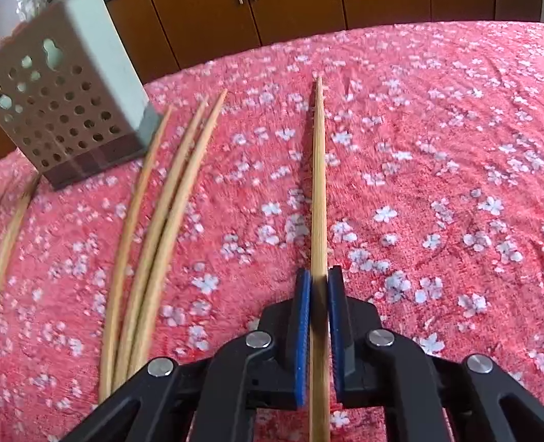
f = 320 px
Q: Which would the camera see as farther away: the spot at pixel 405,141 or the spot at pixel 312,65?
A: The spot at pixel 312,65.
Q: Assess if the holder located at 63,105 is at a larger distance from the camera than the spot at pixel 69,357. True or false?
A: True.
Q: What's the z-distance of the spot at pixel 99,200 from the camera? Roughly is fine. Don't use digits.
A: Twenty-two centimetres.
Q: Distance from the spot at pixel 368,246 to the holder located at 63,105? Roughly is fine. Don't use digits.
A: Twenty-three centimetres.
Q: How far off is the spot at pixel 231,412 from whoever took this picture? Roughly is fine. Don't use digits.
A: Six centimetres.
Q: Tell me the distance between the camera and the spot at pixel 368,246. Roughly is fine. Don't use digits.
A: Fourteen centimetres.
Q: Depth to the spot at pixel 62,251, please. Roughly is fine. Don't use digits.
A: Twenty centimetres.
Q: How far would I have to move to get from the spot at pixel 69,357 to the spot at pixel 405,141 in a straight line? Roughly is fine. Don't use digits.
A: Twenty-four centimetres.
